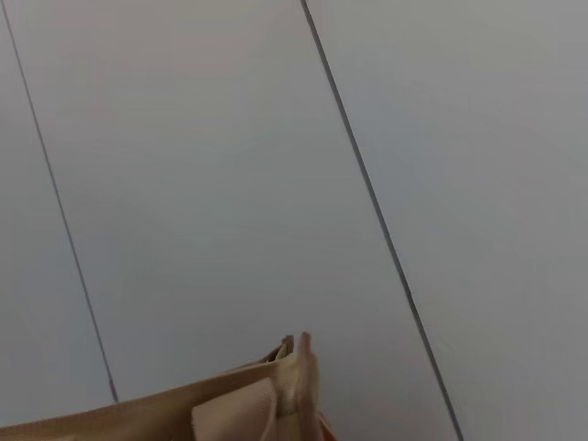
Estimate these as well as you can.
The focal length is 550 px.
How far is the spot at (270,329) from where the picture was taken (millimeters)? 584 mm
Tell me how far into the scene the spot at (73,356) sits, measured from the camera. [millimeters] 711 mm
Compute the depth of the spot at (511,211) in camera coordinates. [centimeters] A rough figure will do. 47 cm
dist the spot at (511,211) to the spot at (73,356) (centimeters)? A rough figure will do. 55 cm
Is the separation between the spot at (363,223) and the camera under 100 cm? Yes
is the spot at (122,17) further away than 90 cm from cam No
